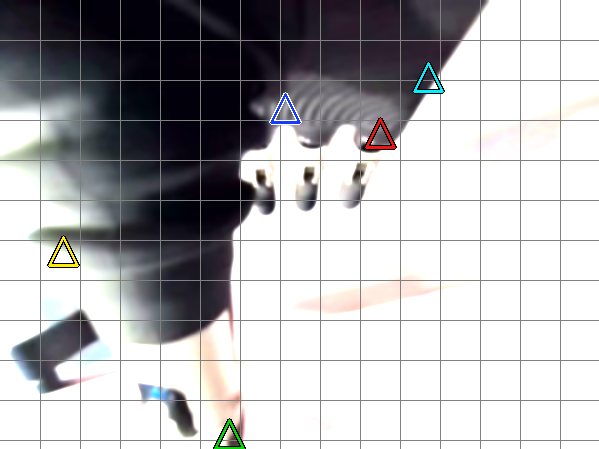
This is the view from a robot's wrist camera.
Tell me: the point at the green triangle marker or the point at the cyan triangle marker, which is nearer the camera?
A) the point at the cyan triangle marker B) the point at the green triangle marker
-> A)
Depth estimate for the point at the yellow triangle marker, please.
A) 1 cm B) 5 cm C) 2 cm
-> B)
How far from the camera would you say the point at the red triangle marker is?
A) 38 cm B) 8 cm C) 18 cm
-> B)
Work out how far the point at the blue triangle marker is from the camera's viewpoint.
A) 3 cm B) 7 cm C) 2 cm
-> B)
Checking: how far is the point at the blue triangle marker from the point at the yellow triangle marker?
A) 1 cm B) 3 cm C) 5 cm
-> C)
